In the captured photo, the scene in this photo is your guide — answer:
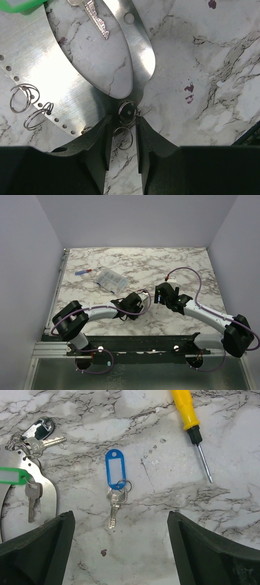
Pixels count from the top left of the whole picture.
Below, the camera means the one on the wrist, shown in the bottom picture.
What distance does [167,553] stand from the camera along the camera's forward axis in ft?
0.778

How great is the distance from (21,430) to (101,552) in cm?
18.1

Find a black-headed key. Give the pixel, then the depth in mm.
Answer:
[41,430], 237 mm

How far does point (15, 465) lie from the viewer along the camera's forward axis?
0.239 meters

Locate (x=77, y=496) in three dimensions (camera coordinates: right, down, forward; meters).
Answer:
(-0.065, 0.011, 0.238)

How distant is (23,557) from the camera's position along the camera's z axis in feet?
0.257

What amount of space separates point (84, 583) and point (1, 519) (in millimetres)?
134

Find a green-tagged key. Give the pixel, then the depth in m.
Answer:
[5, 475], 0.239 m

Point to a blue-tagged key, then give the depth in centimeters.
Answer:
(116, 478), 23.4 centimeters

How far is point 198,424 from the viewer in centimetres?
21.7

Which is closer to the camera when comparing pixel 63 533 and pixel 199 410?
pixel 63 533

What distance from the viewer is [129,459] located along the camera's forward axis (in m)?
0.235

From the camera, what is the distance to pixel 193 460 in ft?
0.765

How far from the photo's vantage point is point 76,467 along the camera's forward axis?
0.777 ft

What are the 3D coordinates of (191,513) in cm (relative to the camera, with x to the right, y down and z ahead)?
(7.5, 3.2, 23.5)

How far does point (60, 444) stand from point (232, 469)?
0.209 meters

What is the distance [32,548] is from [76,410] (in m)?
0.194

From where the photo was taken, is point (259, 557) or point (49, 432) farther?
point (49, 432)

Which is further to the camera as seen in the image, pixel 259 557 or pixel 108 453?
pixel 108 453

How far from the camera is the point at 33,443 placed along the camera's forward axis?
237mm
